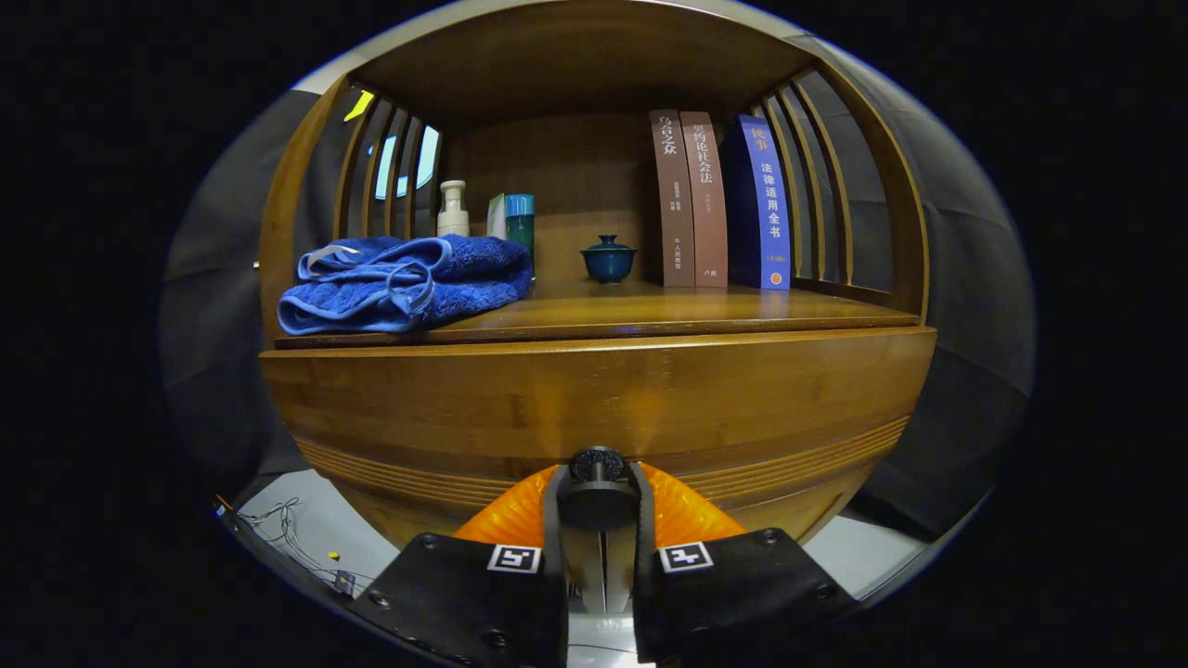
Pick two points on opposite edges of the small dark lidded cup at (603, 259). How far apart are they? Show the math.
Physical size ≈ 6.1 cm
Edges: (584, 259), (633, 259)
Apparent size = 633 − 584 = 49 px
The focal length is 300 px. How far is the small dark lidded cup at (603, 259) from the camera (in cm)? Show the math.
Distance = focal length × physical size / apparent size = 300 × 6.1 / 49 = 37.3 cm
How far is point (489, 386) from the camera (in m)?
0.136
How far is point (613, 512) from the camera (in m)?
0.111
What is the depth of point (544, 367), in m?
0.133
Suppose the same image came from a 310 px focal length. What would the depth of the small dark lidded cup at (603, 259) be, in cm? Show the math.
Distance = focal length × physical size / apparent size = 310 × 6.1 / 49 = 38.6 cm
